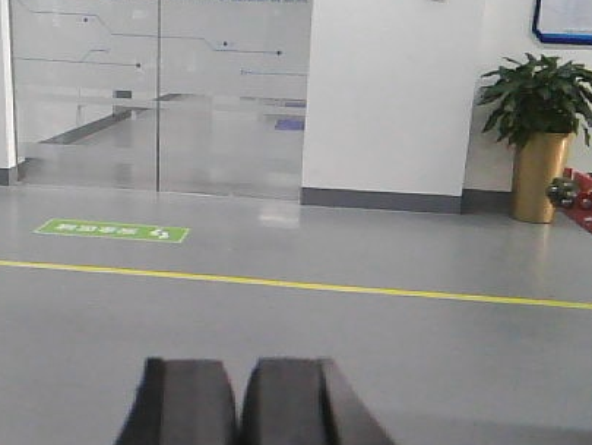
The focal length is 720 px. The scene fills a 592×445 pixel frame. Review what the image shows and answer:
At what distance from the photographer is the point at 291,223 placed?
3.819 metres

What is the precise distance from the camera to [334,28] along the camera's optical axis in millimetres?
4080

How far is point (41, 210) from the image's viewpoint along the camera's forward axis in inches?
149.96

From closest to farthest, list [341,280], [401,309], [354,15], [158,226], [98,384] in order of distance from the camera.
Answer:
1. [98,384]
2. [401,309]
3. [341,280]
4. [158,226]
5. [354,15]

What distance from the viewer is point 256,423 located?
9.4cm

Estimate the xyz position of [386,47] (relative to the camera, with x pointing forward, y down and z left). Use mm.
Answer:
(4091, -986, -509)

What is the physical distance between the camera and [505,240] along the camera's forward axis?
3.716m

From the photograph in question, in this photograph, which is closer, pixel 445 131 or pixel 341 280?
pixel 341 280

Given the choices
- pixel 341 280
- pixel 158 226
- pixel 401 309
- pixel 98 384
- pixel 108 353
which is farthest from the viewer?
pixel 158 226

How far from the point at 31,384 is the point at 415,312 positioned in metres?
1.398

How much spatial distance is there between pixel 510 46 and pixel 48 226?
2787 millimetres

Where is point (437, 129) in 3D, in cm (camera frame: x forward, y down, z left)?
(418.6, -53.3, -81.0)

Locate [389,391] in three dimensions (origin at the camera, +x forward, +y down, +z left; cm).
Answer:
(210.9, 48.8, -26.9)

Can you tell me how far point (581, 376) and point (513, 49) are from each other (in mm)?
2511

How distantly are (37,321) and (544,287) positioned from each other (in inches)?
79.37

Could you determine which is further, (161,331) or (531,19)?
(531,19)

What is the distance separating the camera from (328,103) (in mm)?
4166

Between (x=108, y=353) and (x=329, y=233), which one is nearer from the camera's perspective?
(x=108, y=353)

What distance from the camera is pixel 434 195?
4.266 m

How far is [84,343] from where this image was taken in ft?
7.447

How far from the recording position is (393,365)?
2.276 m

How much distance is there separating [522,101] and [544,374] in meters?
2.090

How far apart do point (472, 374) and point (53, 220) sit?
90.84 inches
